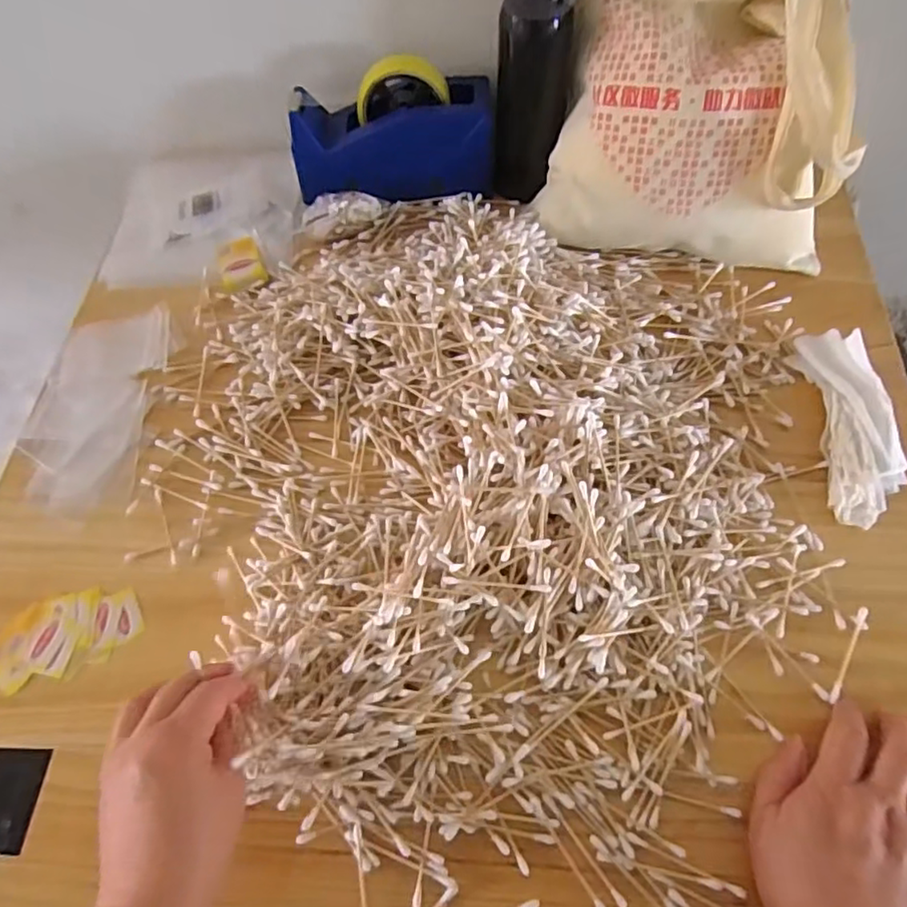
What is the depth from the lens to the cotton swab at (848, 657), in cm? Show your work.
Opposite edges: (864, 606), (836, 703)
True size parallel to the image plane ≈ 7.0 cm
Apparent size = √((864 - 836)² + (703 - 606)²) = 101 px
Focal length ≈ 610 px
Distance = focal length · true size / apparent size = 610 · 7.0 / 101 = 42.3 cm
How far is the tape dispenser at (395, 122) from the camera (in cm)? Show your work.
Opposite edges: (289, 129), (493, 129)
True size parallel to the image plane ≈ 20.1 cm
Apparent size = 493 - 289 = 204 px
Distance = focal length · true size / apparent size = 610 · 20.1 / 204 = 60.1 cm
